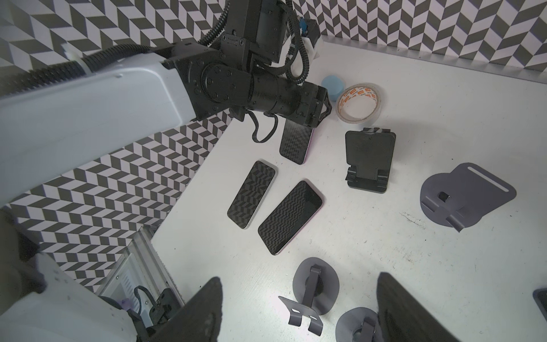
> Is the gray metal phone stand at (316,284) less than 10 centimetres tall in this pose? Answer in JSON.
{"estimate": true}
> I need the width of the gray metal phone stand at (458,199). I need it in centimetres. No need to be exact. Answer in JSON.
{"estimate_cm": 7}
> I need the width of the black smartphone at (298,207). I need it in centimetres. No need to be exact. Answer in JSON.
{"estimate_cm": 7}
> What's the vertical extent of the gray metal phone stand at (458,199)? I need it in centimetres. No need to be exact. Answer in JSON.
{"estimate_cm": 11}
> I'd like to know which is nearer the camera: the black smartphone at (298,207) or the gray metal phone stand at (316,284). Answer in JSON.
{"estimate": "gray metal phone stand"}
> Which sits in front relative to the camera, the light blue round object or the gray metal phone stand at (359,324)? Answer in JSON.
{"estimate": "gray metal phone stand"}
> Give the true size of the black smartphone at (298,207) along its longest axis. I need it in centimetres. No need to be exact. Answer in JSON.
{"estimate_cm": 14}
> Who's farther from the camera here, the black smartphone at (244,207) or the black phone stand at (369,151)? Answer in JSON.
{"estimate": "black smartphone"}
